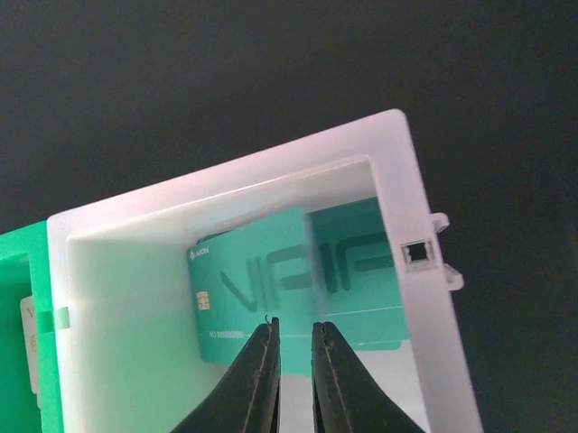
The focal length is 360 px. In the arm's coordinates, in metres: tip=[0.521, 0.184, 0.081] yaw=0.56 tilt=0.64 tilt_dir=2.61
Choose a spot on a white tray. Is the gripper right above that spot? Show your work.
White tray: pixel (226, 180)
Spot straight below the gripper: (333, 313)
Gap right in the picture ≈ -0.017 m
Gap up in the picture ≈ 0.043 m
Picture right, in the arm's axes = (cos(yaw), sin(yaw)) = (cos(0.56), sin(0.56)) = (0.847, 0.531)
Picture up, in the arm's axes = (-sin(yaw), cos(yaw)) = (-0.531, 0.847)
Move = gap right · picture right + gap up · picture up = -0.017 · (0.847, 0.531) + 0.043 · (-0.531, 0.847) = (-0.037, 0.027) m
Goal = tip + move = (0.521, 0.184) + (-0.037, 0.027) = (0.484, 0.211) m
Distance to move = √((-0.037)² + 0.027²) = 0.046 m
Lined up (within 0.02 m)? 0.046 ≥ 0.02, so no
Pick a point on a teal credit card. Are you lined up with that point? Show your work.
Teal credit card: pixel (262, 280)
Spot straight below the gripper: (333, 313)
Gap right in the picture ≈ -0.024 m
Gap up in the picture ≈ 0.013 m
Picture right, in the arm's axes = (cos(yaw), sin(yaw)) = (cos(0.56), sin(0.56)) = (0.847, 0.531)
Picture up, in the arm's axes = (-sin(yaw), cos(yaw)) = (-0.531, 0.847)
Move = gap right · picture right + gap up · picture up = -0.024 · (0.847, 0.531) + 0.013 · (-0.531, 0.847) = (-0.027, -0.002) m
Goal = tip + move = (0.521, 0.184) + (-0.027, -0.002) = (0.494, 0.182) m
Distance to move = √((-0.027)² + (-0.002)²) = 0.027 m
Lined up (within 0.02 m)? 0.027 ≥ 0.02, so no
